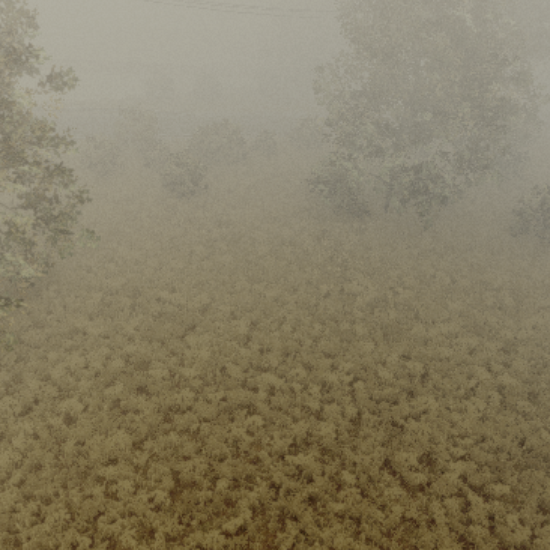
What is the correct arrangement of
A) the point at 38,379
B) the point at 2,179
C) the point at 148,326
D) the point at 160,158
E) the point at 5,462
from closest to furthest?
the point at 5,462 → the point at 2,179 → the point at 38,379 → the point at 148,326 → the point at 160,158

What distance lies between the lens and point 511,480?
13.8 m

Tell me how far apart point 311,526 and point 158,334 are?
9495 millimetres

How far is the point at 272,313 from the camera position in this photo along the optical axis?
20249mm

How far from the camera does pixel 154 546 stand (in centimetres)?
1142

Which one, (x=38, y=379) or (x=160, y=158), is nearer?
(x=38, y=379)

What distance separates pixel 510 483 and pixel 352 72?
25.3 meters

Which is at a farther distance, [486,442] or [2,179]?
[486,442]

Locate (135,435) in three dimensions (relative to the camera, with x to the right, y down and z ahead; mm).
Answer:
(-4094, 4742, 14260)

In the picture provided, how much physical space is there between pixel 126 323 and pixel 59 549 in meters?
9.00

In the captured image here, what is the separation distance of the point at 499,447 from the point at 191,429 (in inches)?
386

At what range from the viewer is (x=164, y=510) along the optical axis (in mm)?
12543

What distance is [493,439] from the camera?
15365mm

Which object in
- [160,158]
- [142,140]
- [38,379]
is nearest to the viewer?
[38,379]

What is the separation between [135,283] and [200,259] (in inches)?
144

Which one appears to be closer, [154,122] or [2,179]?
[2,179]

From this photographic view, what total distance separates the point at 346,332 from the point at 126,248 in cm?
1178

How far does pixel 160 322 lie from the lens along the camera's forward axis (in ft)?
64.4

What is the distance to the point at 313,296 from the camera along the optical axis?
2212 cm
